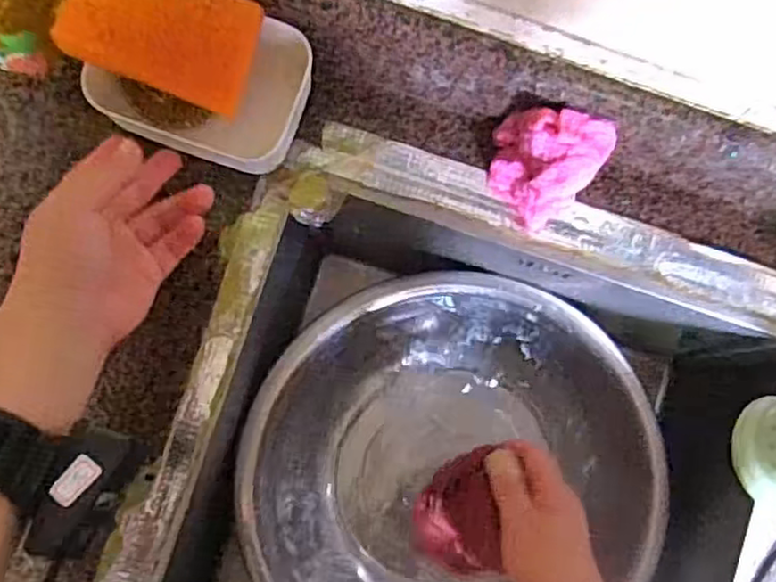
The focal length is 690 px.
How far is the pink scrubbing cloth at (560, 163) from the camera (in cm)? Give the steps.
Opposite edges: (612, 122), (521, 229)
Actual size: about 10.4 cm
Size in the image = sqrt((612 - 521)^2 + (229 - 122)^2) = 140 px
Distance = focal length * actual size / size in the image = 690 * 10.4 / 140 = 51.3 cm
